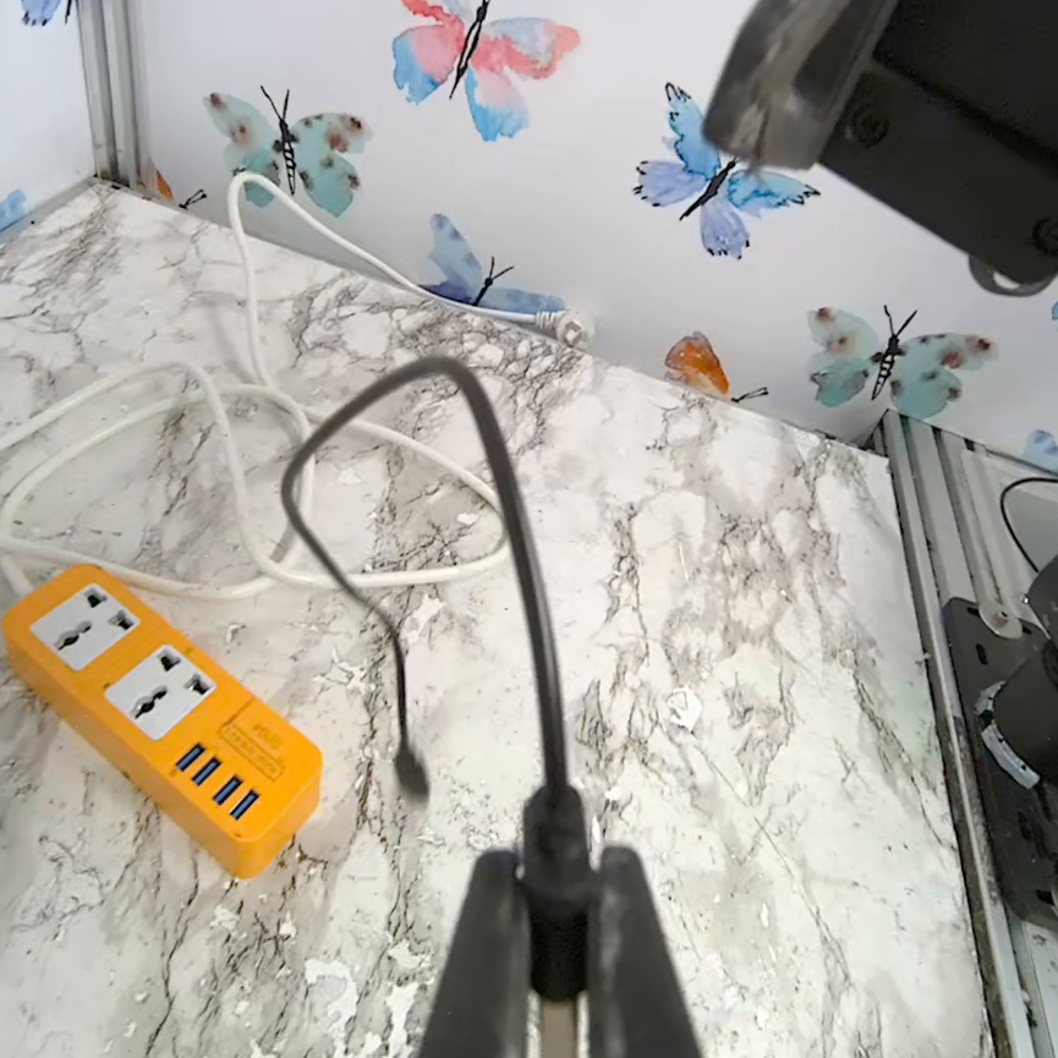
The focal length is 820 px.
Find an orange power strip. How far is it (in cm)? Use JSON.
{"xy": [144, 695], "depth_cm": 36.2}
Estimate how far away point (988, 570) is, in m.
0.61
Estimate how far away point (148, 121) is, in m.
0.71
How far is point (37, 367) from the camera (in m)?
0.53
